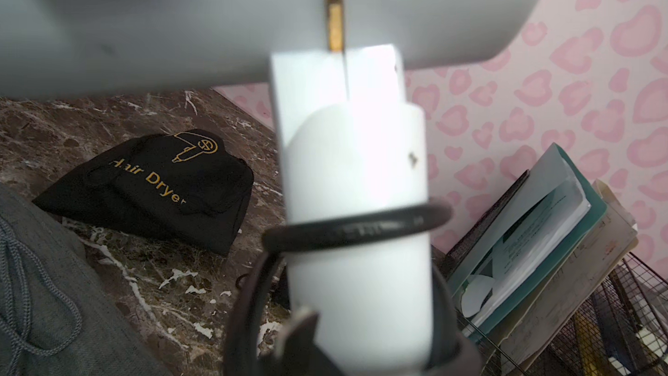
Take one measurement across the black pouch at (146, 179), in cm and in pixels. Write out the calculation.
Actual size ≈ 12.1 cm
Edges: (133, 233), (157, 134)
Apparent size = √((157 − 133)² + (233 − 134)²) = 102 px
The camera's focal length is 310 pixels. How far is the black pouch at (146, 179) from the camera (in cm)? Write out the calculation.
Distance = focal length × actual size / apparent size = 310 × 12.1 / 102 = 36.8 cm
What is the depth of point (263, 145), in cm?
65.2
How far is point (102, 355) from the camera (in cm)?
23.0
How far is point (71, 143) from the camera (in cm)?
42.0
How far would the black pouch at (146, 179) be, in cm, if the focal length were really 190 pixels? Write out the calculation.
Distance = focal length × actual size / apparent size = 190 × 12.1 / 102 = 22.5 cm
